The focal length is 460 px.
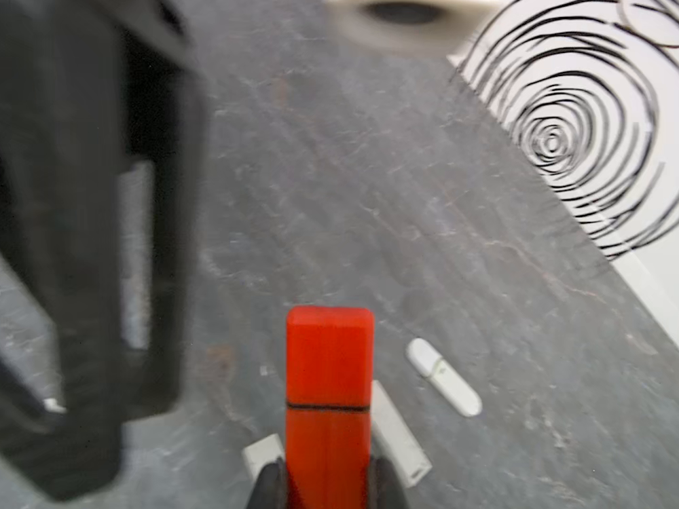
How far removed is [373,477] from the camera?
0.282ft

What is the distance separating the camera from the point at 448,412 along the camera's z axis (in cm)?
31.1

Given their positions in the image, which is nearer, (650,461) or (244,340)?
(244,340)

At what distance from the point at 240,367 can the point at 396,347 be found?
11.1 cm

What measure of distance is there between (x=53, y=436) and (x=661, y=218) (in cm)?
58.4

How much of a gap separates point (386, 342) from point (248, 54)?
27.9 centimetres

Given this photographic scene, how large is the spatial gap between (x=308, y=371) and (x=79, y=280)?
0.04 metres

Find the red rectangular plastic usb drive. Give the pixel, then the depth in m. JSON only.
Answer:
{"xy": [328, 418], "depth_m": 0.088}

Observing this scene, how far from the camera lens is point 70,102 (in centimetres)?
6.1

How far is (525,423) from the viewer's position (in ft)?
1.10

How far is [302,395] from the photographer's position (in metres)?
0.09

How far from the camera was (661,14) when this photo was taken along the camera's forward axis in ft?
1.52

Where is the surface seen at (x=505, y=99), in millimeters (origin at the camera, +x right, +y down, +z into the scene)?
(219, -192, 597)

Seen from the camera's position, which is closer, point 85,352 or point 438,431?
point 85,352

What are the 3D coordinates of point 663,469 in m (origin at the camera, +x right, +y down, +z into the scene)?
(0.252, 0.155, 0.374)

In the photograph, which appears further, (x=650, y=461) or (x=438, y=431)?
(x=650, y=461)

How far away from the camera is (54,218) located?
67mm

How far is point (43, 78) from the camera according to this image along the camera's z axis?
59mm
